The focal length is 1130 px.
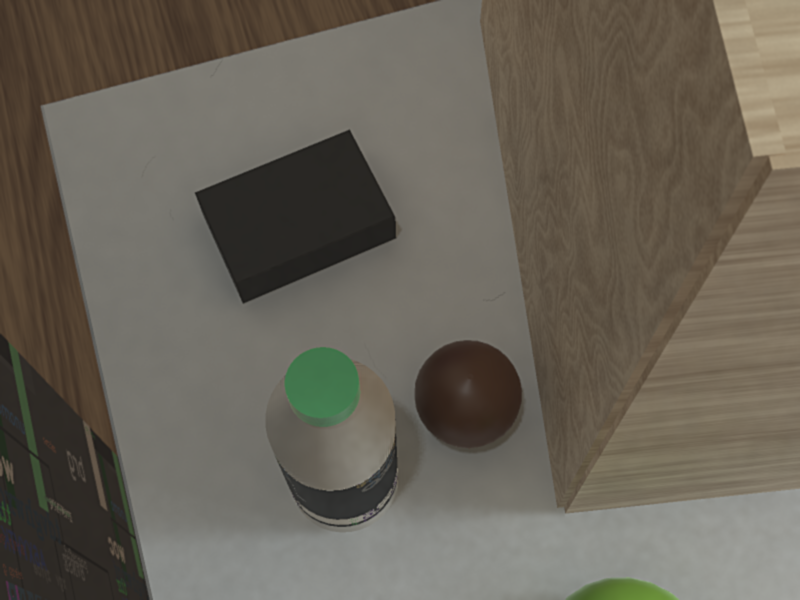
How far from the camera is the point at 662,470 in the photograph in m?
0.53

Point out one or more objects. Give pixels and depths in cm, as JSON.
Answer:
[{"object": "ball", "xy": [468, 394], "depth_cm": 56.5}]

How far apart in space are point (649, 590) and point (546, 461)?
4.14 inches

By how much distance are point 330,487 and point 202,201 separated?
0.21 metres

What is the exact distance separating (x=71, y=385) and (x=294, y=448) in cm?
105.6

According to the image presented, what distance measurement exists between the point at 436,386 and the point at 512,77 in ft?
0.56

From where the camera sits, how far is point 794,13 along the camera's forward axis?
26.9cm

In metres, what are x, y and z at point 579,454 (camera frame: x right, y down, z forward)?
(0.082, 0.071, 0.515)

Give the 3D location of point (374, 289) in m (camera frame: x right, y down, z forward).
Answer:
(-0.015, -0.006, 0.648)

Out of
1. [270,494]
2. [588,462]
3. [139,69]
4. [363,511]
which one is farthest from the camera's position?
[139,69]

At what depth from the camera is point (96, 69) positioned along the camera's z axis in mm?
1651

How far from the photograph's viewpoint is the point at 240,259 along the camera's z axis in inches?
24.55

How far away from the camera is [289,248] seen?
2.053 feet

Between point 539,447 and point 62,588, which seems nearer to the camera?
point 539,447

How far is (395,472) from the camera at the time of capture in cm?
56.3

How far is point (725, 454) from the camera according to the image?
0.51m

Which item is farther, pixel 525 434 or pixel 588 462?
pixel 525 434

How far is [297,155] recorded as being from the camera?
0.65 m
